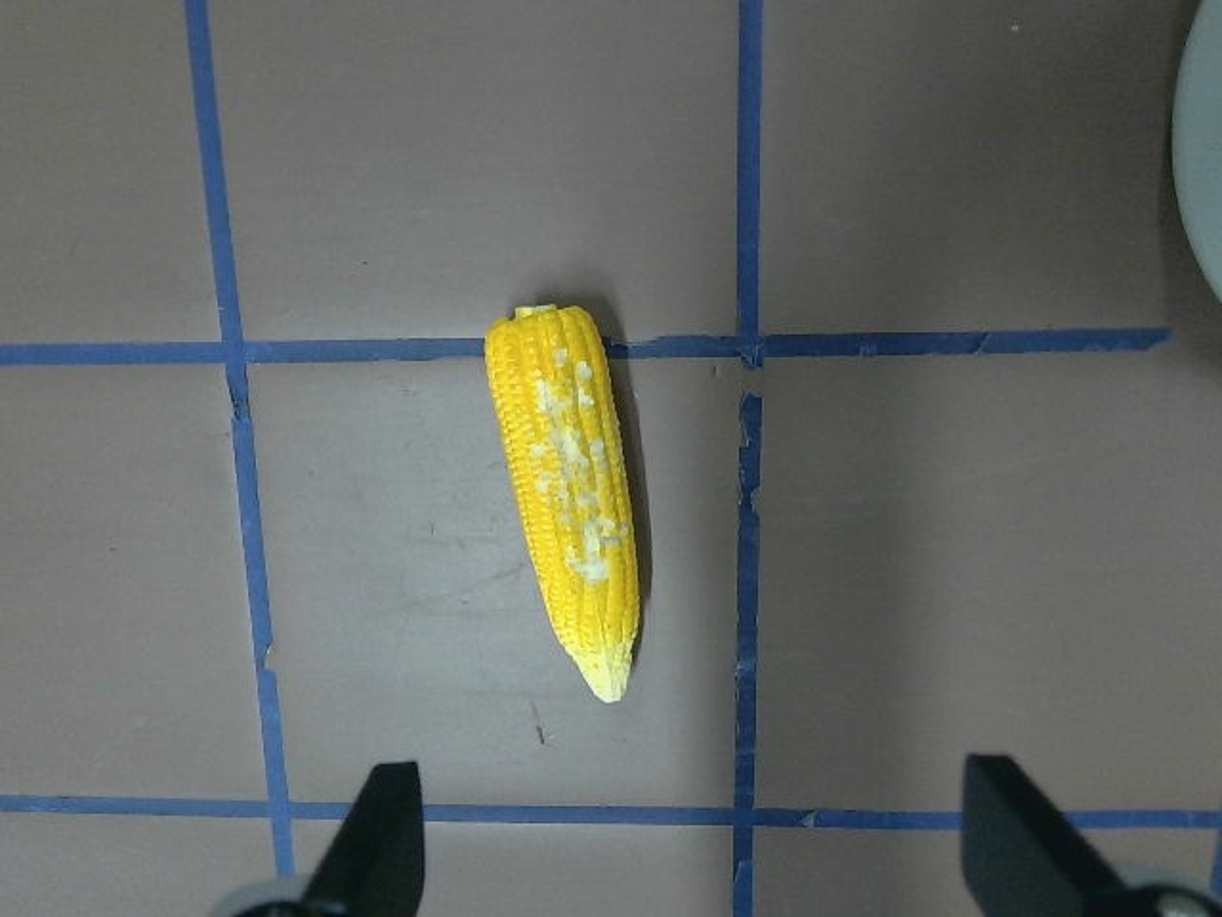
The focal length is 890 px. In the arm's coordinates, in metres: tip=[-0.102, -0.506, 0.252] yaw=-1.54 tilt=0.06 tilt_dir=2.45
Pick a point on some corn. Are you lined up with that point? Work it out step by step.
Corn: pixel (548, 381)
Where the gripper would land: (669, 495)
Error right in the picture ~ -0.049 m
Error up in the picture ~ 0.059 m
Picture right, in the arm's axes = (cos(yaw), sin(yaw)) = (cos(-1.54), sin(-1.54)) = (0.031, -1.000)
Picture up, in the arm's axes = (-sin(yaw), cos(yaw)) = (1.000, 0.031)
Move = error right * picture right + error up * picture up = -0.049 * (0.031, -1.000) + 0.059 * (1.000, 0.031) = (0.057, 0.051) m
New position = tip + move = (-0.102, -0.506) + (0.057, 0.051) = (-0.045, -0.455) m
Length of the move = sqrt(0.057**2 + 0.051**2) = 0.076 m
Lined up (within 0.02 m)? 0.076 >= 0.02, so no
